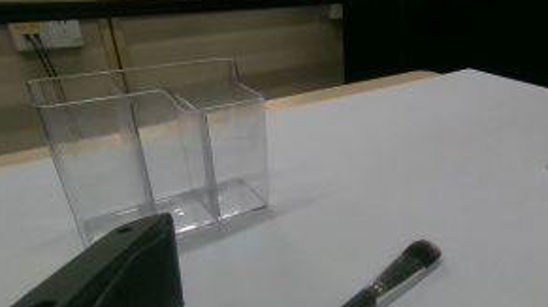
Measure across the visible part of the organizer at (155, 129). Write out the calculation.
Physical size ≈ 12.5 cm
Opposite edges: (55, 163), (266, 138)
Size in the image = √((266 - 55)² + (163 - 138)²) = 212 px
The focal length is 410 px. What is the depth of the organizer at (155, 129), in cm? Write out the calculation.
Distance from the camera = focal length × physical size / size in the image = 410 × 12.5 / 212 = 24.2 cm
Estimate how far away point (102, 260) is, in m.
0.070
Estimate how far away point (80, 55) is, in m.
1.250
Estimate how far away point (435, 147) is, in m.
0.418
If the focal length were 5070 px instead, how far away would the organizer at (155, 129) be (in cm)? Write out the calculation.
Distance from the camera = focal length × physical size / size in the image = 5070 × 12.5 / 212 = 298.9 cm
